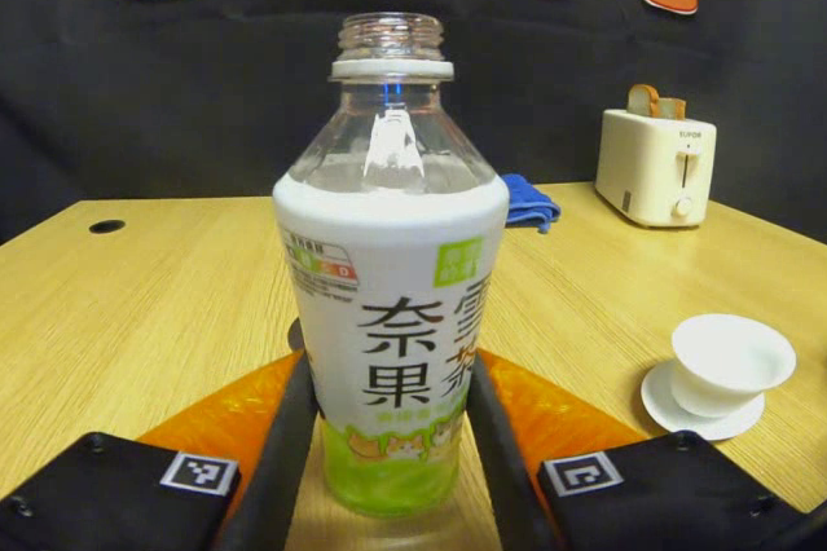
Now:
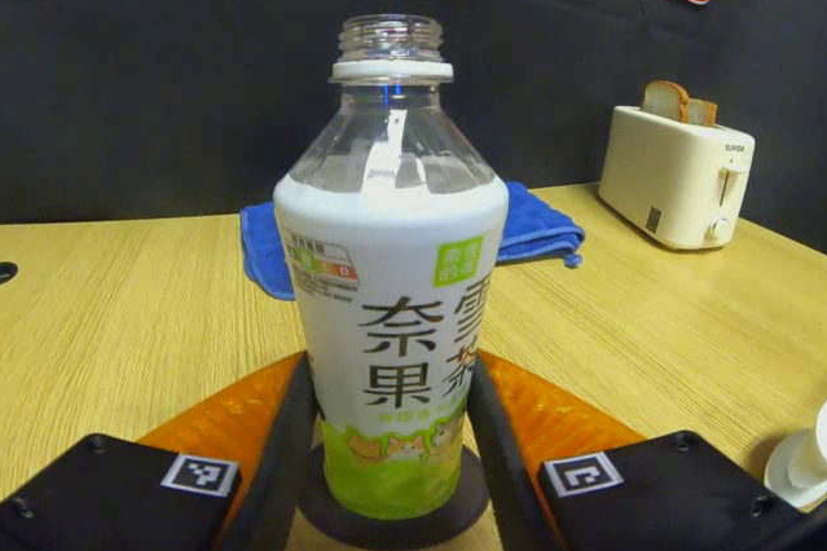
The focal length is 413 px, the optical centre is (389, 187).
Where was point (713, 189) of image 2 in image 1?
[674, 171]
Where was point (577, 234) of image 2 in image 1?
[552, 209]
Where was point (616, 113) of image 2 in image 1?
[605, 115]
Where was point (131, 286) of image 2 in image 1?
[210, 233]
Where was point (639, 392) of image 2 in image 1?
[560, 305]
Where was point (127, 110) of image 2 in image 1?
[214, 114]
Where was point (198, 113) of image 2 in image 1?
[267, 117]
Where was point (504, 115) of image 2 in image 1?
[502, 119]
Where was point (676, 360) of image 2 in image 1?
[605, 292]
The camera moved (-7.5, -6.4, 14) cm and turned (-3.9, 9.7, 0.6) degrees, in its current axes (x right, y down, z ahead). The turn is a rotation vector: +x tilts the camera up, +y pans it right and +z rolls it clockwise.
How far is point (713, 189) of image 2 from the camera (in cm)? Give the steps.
Match in image 1: (674, 171)
Lens distortion: too large to triangulate
Estimated depth ≈ 37.1 cm
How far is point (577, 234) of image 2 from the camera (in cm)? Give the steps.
Match in image 1: (552, 209)
Lens distortion: too large to triangulate
Estimated depth ≈ 40.7 cm
